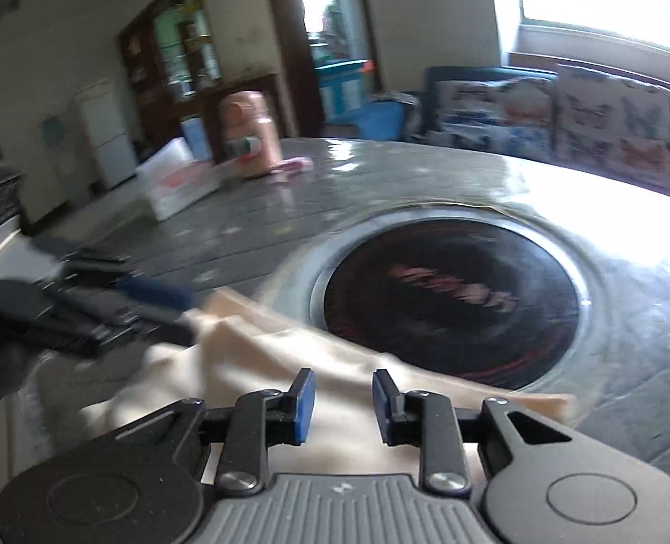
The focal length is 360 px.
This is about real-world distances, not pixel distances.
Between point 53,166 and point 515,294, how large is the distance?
5.13 meters

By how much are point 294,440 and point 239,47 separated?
3269mm

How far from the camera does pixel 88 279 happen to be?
21.4 cm

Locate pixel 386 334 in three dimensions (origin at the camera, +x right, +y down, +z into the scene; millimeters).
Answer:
(39, 47, 264)

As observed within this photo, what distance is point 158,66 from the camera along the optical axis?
136.74 inches

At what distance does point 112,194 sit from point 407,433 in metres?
4.67

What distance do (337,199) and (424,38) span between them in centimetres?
184.9

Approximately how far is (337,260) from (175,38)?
14.729 ft

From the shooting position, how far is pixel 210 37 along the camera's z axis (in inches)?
104.40

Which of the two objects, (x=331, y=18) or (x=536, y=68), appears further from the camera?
(x=331, y=18)

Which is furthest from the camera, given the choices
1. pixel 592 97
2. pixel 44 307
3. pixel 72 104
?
pixel 72 104

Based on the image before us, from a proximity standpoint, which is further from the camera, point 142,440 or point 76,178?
point 76,178

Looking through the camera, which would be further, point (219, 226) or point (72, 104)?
point (72, 104)

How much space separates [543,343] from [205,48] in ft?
12.65

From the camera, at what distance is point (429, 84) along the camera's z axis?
5.628 ft

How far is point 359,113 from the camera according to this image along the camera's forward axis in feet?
5.09

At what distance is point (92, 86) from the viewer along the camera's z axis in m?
3.20

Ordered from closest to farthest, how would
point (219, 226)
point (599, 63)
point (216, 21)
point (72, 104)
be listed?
point (219, 226)
point (599, 63)
point (216, 21)
point (72, 104)

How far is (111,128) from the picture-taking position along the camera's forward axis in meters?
3.56

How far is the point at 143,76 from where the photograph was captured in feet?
12.00

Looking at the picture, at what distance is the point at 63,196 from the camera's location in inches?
143.14

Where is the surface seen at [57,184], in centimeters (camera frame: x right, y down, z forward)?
(-364.3, -121.0, 352.5)

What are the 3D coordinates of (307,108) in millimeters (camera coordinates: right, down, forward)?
(-227, -1332, 2684)
